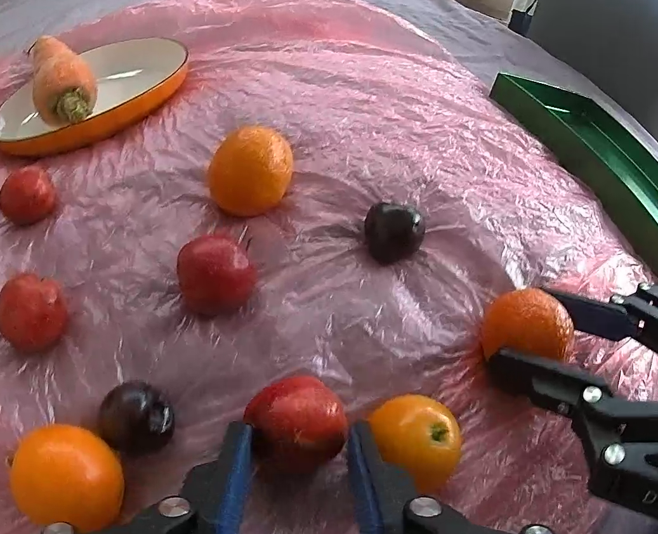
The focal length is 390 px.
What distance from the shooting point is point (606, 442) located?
0.10 metres

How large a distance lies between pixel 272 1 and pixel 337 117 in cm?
22.2

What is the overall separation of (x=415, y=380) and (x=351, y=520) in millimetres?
59

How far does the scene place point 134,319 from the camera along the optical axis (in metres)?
0.14

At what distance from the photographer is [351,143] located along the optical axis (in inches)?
8.70

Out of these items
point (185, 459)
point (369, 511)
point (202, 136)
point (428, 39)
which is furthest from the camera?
point (428, 39)

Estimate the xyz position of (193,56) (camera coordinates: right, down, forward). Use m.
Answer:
(-0.114, -0.194, 0.299)

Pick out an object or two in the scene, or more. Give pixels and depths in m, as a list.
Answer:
- red apple [297, 422]: 0.111 m
- carrot [63, 80]: 0.193 m
- orange oval dish [142, 96]: 0.219 m
- pink plastic sheet [358, 96]: 0.262 m

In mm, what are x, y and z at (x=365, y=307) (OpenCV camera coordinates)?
(15, 16, 159)

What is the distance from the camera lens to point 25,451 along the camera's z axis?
0.274 ft

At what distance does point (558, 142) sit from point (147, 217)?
0.34m

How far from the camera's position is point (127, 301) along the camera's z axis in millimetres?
145

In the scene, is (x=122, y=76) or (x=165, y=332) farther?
(x=122, y=76)

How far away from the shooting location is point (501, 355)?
14.5 cm

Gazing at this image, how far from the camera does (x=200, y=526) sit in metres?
0.06

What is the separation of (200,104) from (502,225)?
0.655ft

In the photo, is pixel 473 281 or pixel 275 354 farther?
pixel 473 281

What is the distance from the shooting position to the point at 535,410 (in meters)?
0.14
